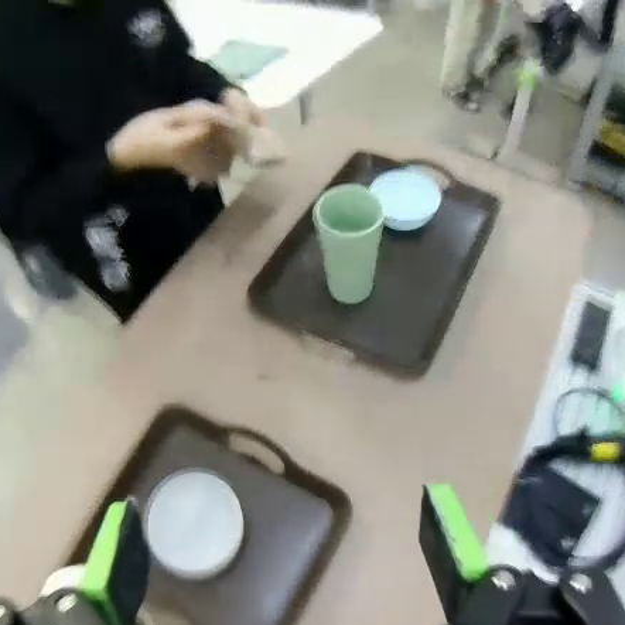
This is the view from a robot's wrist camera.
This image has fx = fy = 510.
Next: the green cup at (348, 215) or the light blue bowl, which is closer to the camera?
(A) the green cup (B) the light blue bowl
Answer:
(A)
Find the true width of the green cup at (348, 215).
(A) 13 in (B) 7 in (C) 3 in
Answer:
(C)
